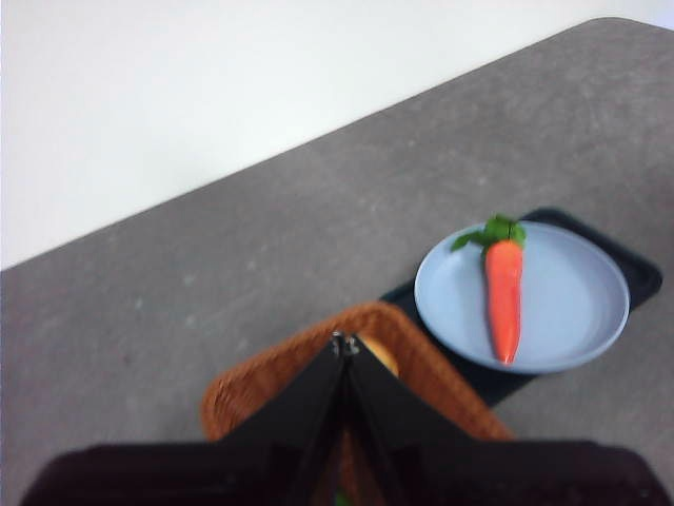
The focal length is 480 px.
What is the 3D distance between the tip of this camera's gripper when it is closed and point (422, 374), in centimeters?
29.9

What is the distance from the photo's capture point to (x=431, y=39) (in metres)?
0.832

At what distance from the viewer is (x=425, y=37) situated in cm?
82.3

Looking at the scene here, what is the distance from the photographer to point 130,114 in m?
0.653

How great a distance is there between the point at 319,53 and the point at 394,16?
141mm

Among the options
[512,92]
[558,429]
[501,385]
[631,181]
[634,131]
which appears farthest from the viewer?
[512,92]

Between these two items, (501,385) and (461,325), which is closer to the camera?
(501,385)

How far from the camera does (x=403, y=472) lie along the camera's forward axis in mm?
65

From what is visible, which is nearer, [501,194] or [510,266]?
[510,266]

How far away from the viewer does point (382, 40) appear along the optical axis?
2.571 feet

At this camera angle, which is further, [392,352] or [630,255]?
[630,255]

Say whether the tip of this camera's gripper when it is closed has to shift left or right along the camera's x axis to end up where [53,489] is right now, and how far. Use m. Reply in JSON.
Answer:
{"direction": "left", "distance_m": 0.031}

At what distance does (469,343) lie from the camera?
0.479m

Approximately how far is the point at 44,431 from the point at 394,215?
0.467 metres

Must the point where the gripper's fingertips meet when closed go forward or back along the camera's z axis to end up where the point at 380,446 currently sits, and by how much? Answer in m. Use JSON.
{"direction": "back", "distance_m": 0.054}

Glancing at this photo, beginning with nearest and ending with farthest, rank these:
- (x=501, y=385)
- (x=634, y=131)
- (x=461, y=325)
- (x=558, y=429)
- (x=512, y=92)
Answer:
(x=558, y=429), (x=501, y=385), (x=461, y=325), (x=634, y=131), (x=512, y=92)

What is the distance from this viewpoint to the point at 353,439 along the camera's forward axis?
112 mm

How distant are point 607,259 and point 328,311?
0.302 meters

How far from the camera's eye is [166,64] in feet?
2.109

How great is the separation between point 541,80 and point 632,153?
0.838 feet

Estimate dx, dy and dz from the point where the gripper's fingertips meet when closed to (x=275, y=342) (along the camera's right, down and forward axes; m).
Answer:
(-0.076, 0.070, 0.388)

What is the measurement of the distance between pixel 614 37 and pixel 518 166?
471mm

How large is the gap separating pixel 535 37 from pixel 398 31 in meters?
0.338

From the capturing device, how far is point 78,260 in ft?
2.238

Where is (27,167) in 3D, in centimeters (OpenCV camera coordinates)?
(-41.4, -11.3, 62.7)

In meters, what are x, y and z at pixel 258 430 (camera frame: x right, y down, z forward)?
(-0.015, 0.030, 0.082)

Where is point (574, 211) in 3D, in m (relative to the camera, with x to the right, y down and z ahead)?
(0.287, -0.053, 0.600)
